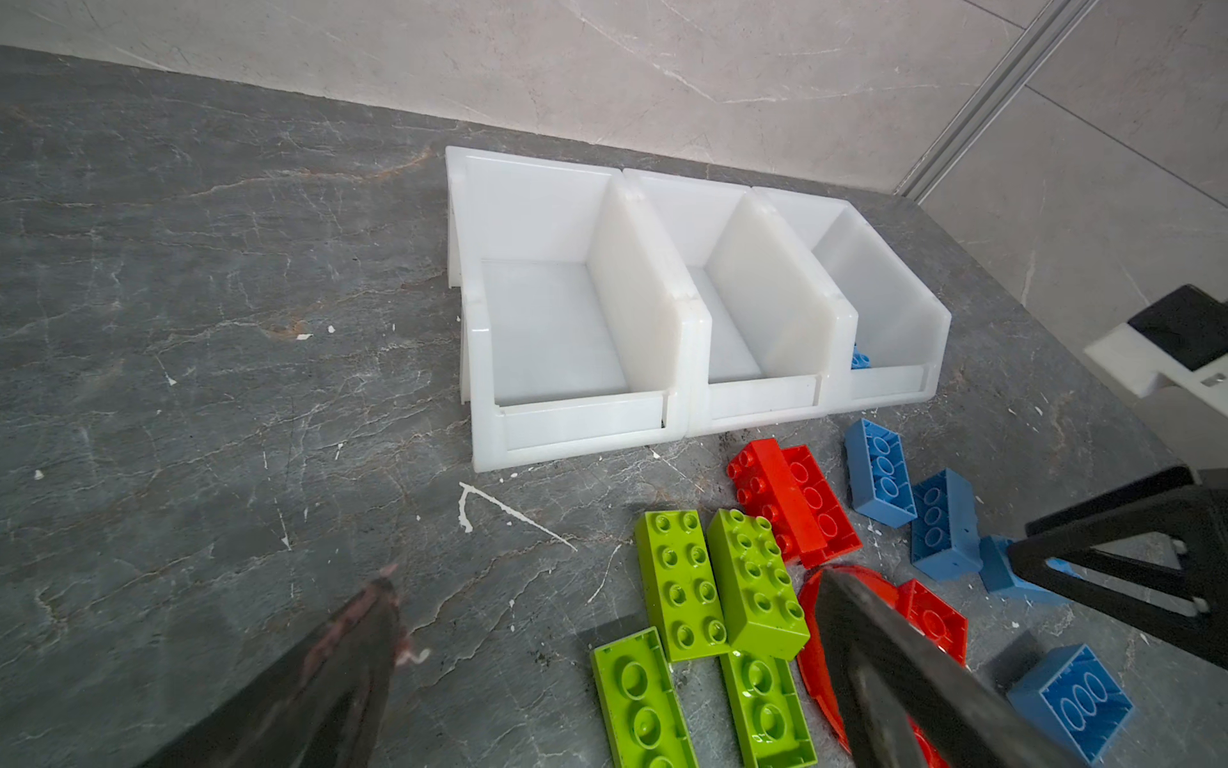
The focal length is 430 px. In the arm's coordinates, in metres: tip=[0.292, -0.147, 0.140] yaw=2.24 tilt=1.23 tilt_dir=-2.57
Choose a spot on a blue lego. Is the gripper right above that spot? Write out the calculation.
Blue lego: pixel (872, 443)
Going straight down, the gripper lands at: (530, 702)
Error right in the image ≈ 0.226 m
Error up in the image ≈ 0.144 m
Image right, in the arm's axes = (cos(yaw), sin(yaw)) = (cos(2.24), sin(2.24)) = (-0.620, 0.784)
Image up, in the arm's axes = (-sin(yaw), cos(yaw)) = (-0.784, -0.620)
Move = error right · image right + error up · image up = 0.226 · (-0.620, 0.784) + 0.144 · (-0.784, -0.620) = (-0.253, 0.088) m
New position = tip + move = (0.292, -0.147) + (-0.253, 0.088) = (0.039, -0.059) m
Distance to move = √((-0.253)² + 0.088²) = 0.268 m
Lined up (within 0.02 m)? 0.268 ≥ 0.02, so no
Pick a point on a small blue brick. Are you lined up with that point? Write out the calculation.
Small blue brick: pixel (944, 537)
Going straight down, the gripper lands at: (530, 702)
Error right in the image ≈ 0.252 m
Error up in the image ≈ 0.083 m
Image right, in the arm's axes = (cos(yaw), sin(yaw)) = (cos(2.24), sin(2.24)) = (-0.620, 0.784)
Image up, in the arm's axes = (-sin(yaw), cos(yaw)) = (-0.784, -0.620)
Move = error right · image right + error up · image up = 0.252 · (-0.620, 0.784) + 0.083 · (-0.784, -0.620) = (-0.221, 0.146) m
New position = tip + move = (0.292, -0.147) + (-0.221, 0.146) = (0.071, -0.001) m
Distance to move = √((-0.221)² + 0.146²) = 0.265 m
Lined up (within 0.02 m)? 0.265 ≥ 0.02, so no
